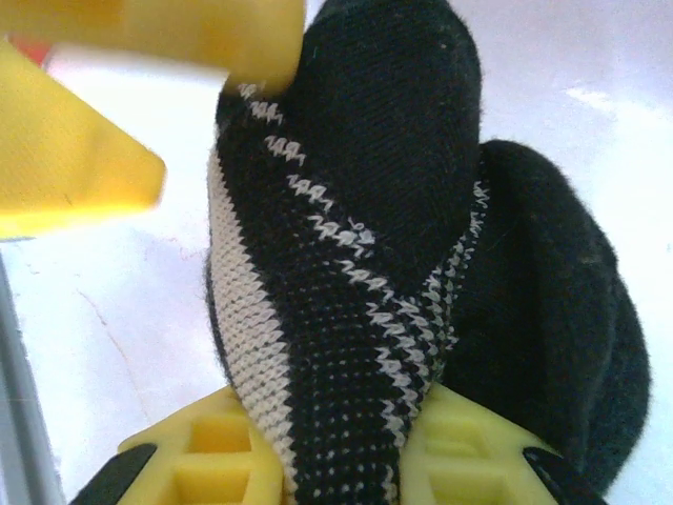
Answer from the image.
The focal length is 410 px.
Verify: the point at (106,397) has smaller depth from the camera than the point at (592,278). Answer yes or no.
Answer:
No.
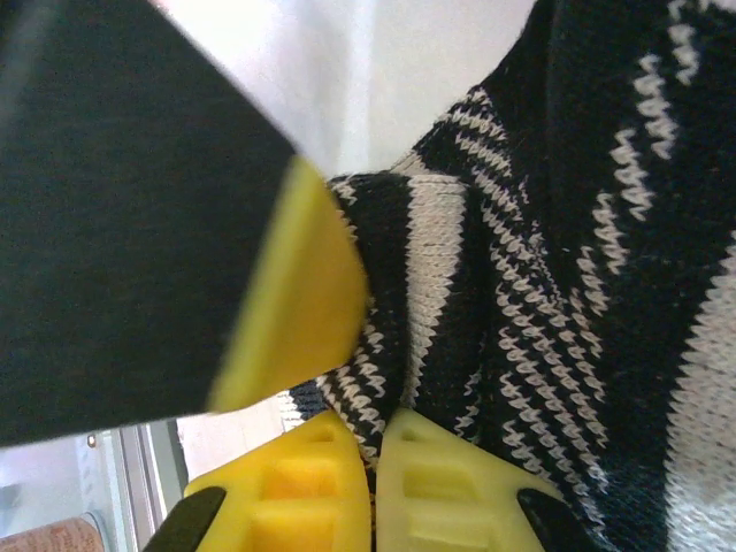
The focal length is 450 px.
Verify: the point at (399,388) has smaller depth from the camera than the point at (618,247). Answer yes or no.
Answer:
No.
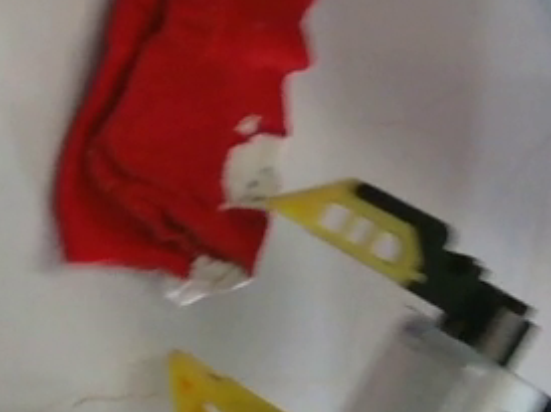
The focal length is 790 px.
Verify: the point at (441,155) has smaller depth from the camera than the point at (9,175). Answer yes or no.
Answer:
No.
